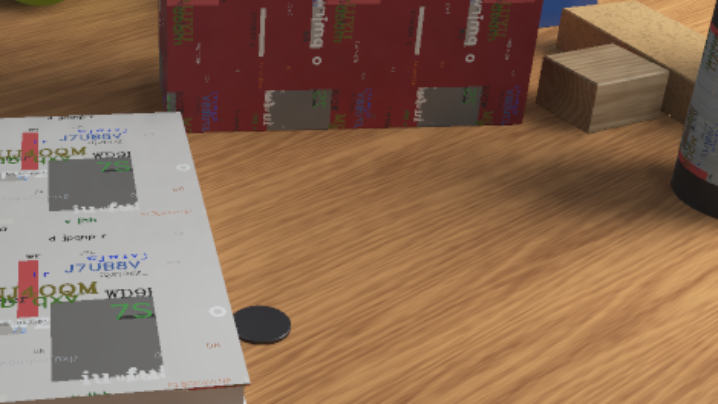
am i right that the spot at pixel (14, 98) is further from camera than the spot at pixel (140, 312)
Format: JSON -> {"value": true}
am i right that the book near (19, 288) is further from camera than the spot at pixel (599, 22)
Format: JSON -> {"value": false}
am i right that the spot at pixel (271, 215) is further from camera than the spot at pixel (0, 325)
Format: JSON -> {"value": true}
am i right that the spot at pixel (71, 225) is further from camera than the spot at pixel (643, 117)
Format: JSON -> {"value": false}
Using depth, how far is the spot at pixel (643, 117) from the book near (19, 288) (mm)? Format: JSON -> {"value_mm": 333}
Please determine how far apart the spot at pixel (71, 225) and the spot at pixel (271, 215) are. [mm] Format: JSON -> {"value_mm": 87}
